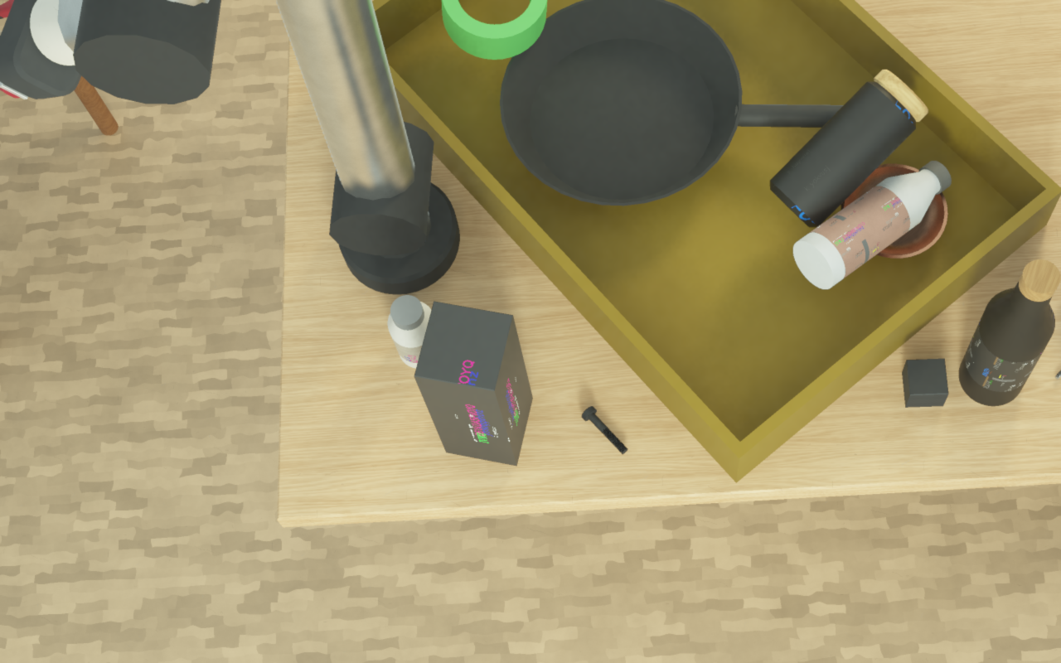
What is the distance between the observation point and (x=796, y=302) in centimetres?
158.3

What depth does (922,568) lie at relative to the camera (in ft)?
7.227

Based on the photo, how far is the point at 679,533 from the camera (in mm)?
2248

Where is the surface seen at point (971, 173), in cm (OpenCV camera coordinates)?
(43.4, -15.5, 161.9)

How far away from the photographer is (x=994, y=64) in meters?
1.666

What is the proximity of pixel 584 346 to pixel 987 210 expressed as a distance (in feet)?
1.358

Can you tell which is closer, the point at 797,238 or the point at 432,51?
the point at 797,238

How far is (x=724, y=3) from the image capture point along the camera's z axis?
67.52 inches

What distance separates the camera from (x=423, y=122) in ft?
5.333

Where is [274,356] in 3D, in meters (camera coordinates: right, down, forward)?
(-0.372, 0.037, 2.396)

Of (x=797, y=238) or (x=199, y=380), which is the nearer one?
(x=797, y=238)

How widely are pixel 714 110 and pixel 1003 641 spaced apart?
0.911 m

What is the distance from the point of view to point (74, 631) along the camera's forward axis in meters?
2.267

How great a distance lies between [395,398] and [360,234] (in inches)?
6.68

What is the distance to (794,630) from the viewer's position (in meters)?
2.186

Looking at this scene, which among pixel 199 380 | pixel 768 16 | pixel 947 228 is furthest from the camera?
pixel 199 380

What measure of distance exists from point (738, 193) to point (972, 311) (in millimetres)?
252
